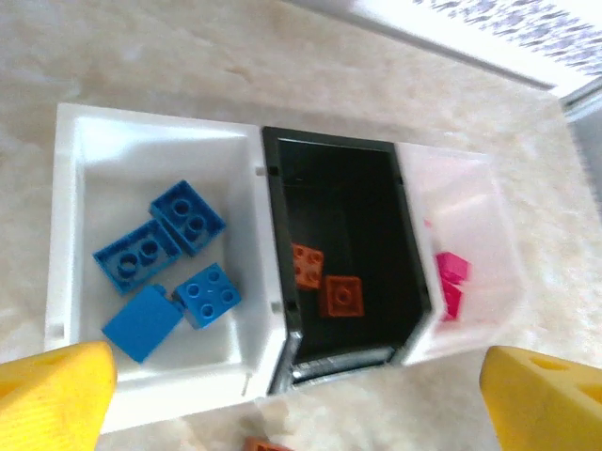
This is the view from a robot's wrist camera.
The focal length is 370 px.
Prompt: Distance the end effector must still advance to come level with the smooth-sided blue block seen at 189,218? Use a full sentence.
Response: Counting only the direction the gripper points, the smooth-sided blue block seen at 189,218 is ahead of the jaw tips by 18.1cm.

Prompt: Distance the end effector must still advance to come level with the orange-brown lego seen at 341,300? Use a full sentence.
Response: The forward offset of the orange-brown lego seen at 341,300 from the gripper's fingertips along the tool axis is 18.4cm.

Prompt: the small blue studded plastic brick seen at 208,295 less than 38cm from the end effector fingertips
(yes/no)
Response: Yes

Prompt: Do we move right or left to line up with the orange-brown lego seen at 341,300? Use a full sentence.
Response: To reach the orange-brown lego seen at 341,300, the hand has to go right.

Prompt: The gripper must shift which way to line up with the smooth-sided blue block seen at 189,218, left or right? Use a full sentence.
Response: The lateral correction needed for the smooth-sided blue block seen at 189,218 is to the left.

